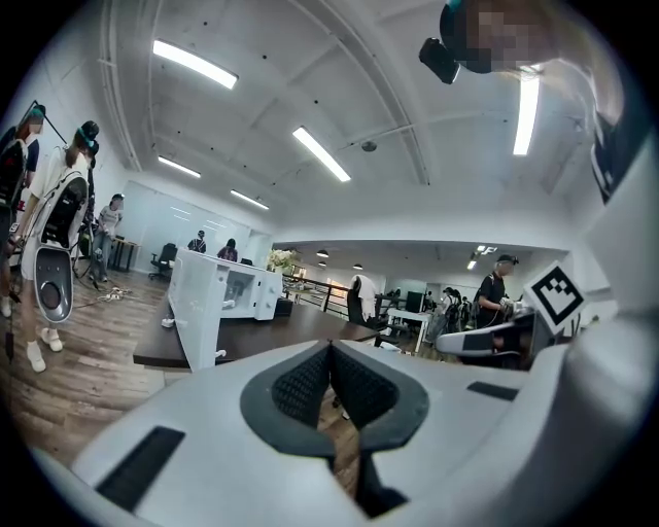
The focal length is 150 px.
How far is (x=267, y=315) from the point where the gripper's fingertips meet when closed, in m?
0.730

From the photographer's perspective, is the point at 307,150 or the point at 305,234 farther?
the point at 305,234

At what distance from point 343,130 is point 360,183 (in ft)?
5.239

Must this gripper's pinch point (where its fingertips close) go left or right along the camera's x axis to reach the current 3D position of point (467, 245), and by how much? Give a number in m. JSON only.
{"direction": "right", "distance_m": 2.472}

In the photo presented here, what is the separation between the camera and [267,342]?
0.535 meters

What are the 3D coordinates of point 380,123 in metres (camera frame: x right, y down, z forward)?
(0.866, -2.373, 2.016)

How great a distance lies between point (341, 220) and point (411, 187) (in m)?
1.914

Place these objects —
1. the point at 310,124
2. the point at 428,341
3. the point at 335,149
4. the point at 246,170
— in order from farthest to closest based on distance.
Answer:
the point at 246,170 > the point at 428,341 > the point at 335,149 > the point at 310,124

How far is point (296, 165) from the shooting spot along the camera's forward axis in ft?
12.036

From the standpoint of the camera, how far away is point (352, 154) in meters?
2.919

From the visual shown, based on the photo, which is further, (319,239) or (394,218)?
(319,239)

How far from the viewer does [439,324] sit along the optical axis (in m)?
3.332

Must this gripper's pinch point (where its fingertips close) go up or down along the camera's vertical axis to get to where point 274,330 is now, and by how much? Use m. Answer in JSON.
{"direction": "down", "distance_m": 0.260}

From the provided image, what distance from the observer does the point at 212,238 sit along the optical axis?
4396 mm

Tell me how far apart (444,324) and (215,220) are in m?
7.398

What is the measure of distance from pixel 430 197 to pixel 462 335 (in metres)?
3.488

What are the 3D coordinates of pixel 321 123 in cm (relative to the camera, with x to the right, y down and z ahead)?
(-13.4, -260.7, 229.4)

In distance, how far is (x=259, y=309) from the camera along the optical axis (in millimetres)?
698

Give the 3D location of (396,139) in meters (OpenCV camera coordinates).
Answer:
(1.212, -2.221, 2.209)

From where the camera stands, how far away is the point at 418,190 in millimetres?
2867

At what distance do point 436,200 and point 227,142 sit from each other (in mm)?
5063

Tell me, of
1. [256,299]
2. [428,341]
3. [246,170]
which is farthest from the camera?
[246,170]

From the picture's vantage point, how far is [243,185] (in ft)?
15.213

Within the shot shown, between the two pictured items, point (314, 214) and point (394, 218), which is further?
point (314, 214)

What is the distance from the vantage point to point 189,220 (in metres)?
3.791

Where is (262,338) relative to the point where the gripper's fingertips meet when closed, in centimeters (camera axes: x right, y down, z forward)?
(-27.3, 24.4, 44.4)

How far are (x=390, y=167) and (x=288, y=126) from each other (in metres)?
2.304
